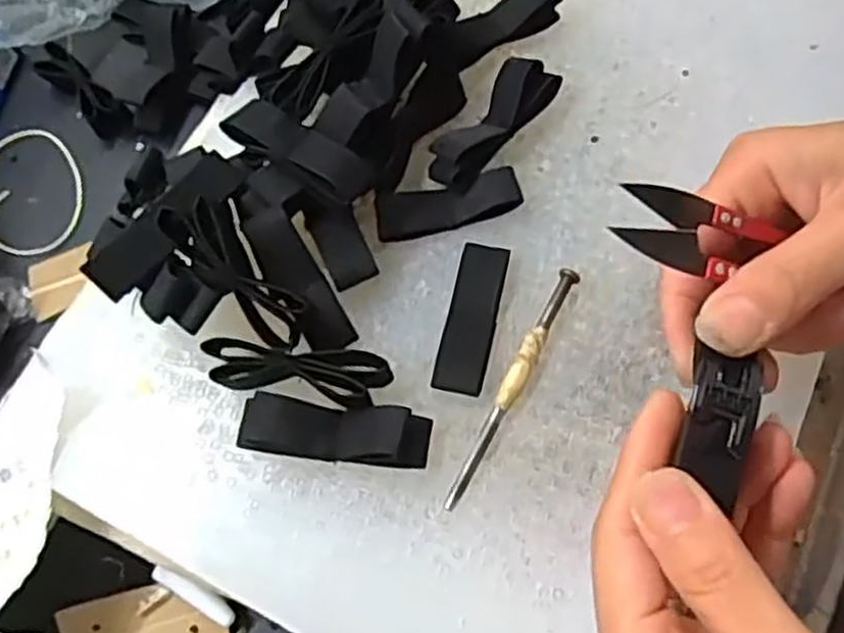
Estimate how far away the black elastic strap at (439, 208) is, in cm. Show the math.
Edge pixels: (376, 220), (520, 189)
Physical size parallel to the image plane ≈ 5.8 cm
Size in pixels = √((520 - 376)² + (220 - 189)²) = 147 px
Focal length ≈ 800 px
Distance = focal length × physical size / size in pixels = 800 × 5.8 / 147 = 31.6 cm
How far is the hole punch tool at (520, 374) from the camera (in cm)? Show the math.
Edge pixels: (571, 269), (449, 510)
Physical size parallel to the image plane ≈ 9.5 cm
Size in pixels = √((571 - 449)² + (510 - 269)²) = 270 px
Distance = focal length × physical size / size in pixels = 800 × 9.5 / 270 = 28.1 cm
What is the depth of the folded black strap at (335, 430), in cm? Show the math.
Edge pixels: (241, 420), (430, 440)
Physical size parallel to the image plane ≈ 6.5 cm
Size in pixels = √((430 - 241)² + (440 - 420)²) = 190 px
Distance = focal length × physical size / size in pixels = 800 × 6.5 / 190 = 27.4 cm
